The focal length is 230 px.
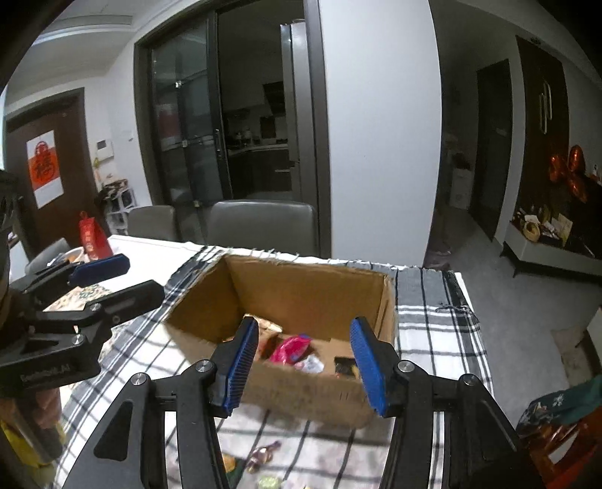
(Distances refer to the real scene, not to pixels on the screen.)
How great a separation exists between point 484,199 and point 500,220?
51.8 centimetres

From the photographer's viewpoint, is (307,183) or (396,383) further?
(307,183)

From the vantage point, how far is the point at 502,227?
1760 mm

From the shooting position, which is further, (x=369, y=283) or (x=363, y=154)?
(x=363, y=154)

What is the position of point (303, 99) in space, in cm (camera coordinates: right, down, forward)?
(-0.8, -93.7, 112.7)

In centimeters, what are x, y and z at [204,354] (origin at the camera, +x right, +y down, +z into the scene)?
(-10.2, 9.7, 20.6)

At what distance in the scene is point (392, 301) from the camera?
226mm

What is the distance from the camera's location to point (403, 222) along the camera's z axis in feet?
4.029

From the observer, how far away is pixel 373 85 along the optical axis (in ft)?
2.853

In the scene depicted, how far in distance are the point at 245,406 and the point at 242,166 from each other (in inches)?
136.99

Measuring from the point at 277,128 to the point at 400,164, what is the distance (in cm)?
289.3

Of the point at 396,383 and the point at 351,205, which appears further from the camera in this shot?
the point at 351,205

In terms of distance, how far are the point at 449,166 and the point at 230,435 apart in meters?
3.566

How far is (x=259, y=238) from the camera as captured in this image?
2.182ft

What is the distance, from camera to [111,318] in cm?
8.8

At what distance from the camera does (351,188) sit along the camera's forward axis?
3.998 feet

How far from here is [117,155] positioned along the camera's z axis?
4.935 feet
